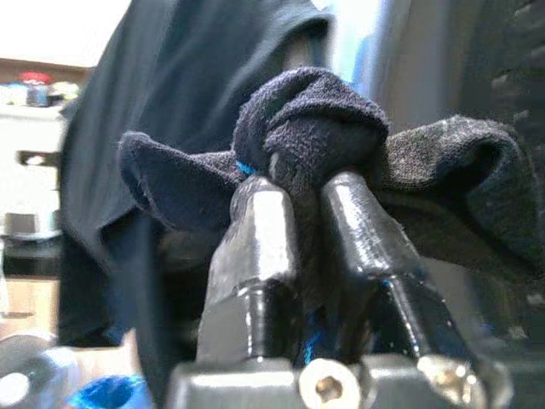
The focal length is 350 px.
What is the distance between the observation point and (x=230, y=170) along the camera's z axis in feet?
0.330

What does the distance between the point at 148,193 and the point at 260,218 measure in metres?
0.054

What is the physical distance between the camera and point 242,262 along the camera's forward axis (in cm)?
6.0

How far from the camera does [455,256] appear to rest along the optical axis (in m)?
0.100

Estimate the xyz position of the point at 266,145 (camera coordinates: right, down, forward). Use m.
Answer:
(-0.001, -0.014, 0.086)

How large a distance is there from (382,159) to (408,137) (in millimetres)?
10

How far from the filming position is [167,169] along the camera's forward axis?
103mm

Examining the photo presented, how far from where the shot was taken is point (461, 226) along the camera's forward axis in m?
0.094

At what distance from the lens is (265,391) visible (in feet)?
0.176

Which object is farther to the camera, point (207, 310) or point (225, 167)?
point (225, 167)

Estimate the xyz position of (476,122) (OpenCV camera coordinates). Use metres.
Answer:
(0.053, -0.020, 0.090)

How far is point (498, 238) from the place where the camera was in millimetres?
92

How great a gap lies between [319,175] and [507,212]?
5.0 cm

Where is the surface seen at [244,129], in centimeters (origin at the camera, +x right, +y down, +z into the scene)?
(-0.8, -1.9, 9.5)

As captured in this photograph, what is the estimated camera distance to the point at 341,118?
0.086 metres

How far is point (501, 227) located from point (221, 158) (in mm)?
79

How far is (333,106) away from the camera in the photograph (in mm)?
84

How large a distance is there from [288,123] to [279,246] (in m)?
0.037

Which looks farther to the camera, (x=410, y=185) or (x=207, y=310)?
(x=410, y=185)

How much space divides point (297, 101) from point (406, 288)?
0.170 ft

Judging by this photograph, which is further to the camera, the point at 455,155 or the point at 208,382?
the point at 455,155
